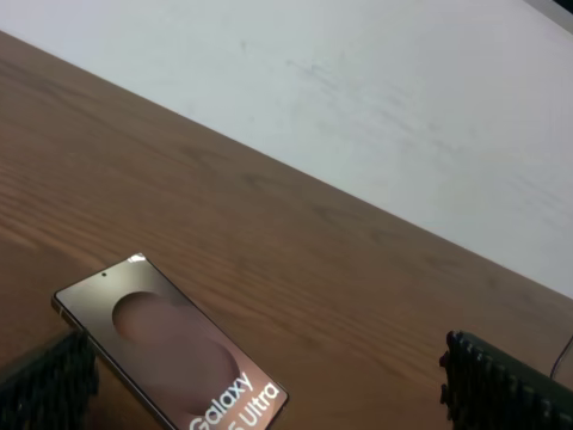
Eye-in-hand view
The surface at 131,336 lies at roughly 10 inches from the camera.
The camera sees the surface at 148,406 at a depth of 9 inches.
The surface at 519,231 lies at roughly 28 inches from the camera.
The estimated depth of the surface at 313,194 from the camera is 23 inches.
The picture puts the surface at 413,56 at a depth of 22 inches.
The estimated depth of the surface at 152,56 from the camera is 21 inches.
From the lens, the surface at 571,32 is about 22 inches away.
